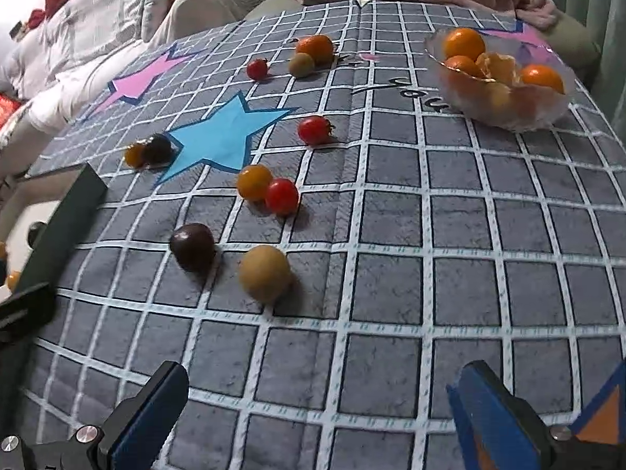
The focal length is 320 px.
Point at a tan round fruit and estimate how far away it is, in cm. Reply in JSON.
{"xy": [265, 275], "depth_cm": 14.7}
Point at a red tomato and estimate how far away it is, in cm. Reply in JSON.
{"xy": [282, 193], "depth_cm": 17.5}
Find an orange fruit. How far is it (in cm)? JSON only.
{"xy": [539, 75], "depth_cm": 16.2}
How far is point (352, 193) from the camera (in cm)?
18.6
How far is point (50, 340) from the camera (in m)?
0.17
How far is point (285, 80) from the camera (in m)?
0.28
